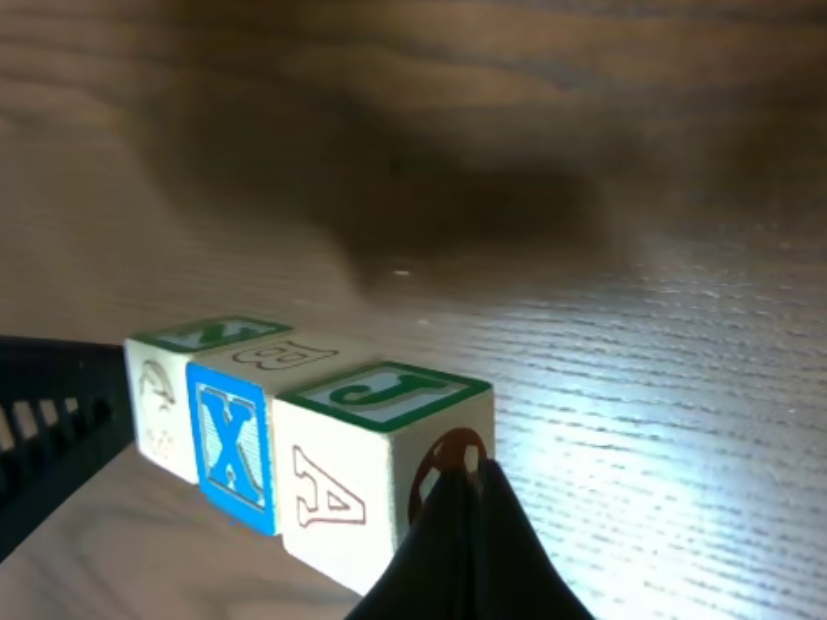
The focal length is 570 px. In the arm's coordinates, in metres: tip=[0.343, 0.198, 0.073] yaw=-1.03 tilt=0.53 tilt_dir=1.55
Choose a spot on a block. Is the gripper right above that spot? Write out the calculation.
Block: pixel (337, 488)
Where the gripper would land: (579, 382)
Gap right in the image ≈ -0.018 m
Gap up in the image ≈ 0.003 m
Image right, in the arm's axes = (cos(yaw), sin(yaw)) = (cos(-1.03), sin(-1.03)) = (0.515, -0.857)
Image up, in the arm's axes = (-sin(yaw), cos(yaw)) = (0.857, 0.515)
Move = gap right · image right + gap up · image up = -0.018 · (0.515, -0.857) + 0.003 · (0.857, 0.515) = (-0.007, 0.017) m
New position = tip + move = (0.343, 0.198) + (-0.007, 0.017) = (0.336, 0.215) m
Length of the move = √((-0.007)² + 0.017²) = 0.018 m
Lined up (within 0.02 m)? 0.018 < 0.02, so yes
